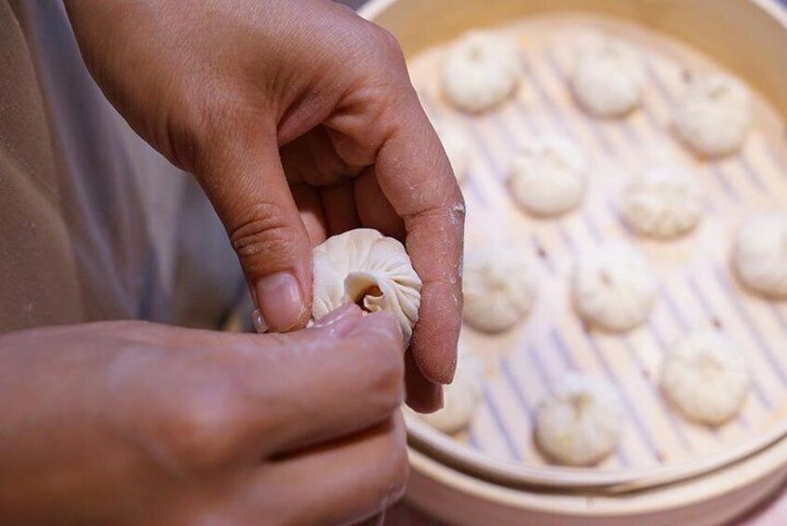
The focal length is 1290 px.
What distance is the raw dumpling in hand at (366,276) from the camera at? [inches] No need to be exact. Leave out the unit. 14
